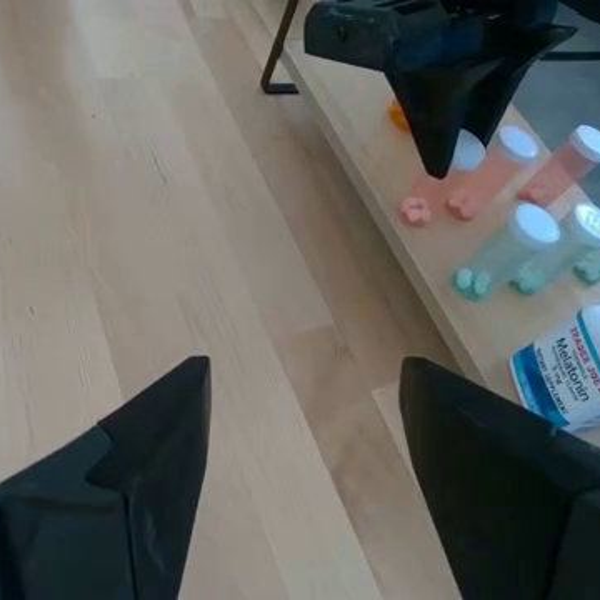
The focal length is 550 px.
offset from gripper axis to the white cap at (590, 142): Right 20.8 cm, then up 2.9 cm
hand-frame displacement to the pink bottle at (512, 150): Right 14.3 cm, then up 2.6 cm, then forward 23.2 cm
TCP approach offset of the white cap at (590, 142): 26.5 cm
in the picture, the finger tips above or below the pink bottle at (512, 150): Below
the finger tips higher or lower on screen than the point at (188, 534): Higher
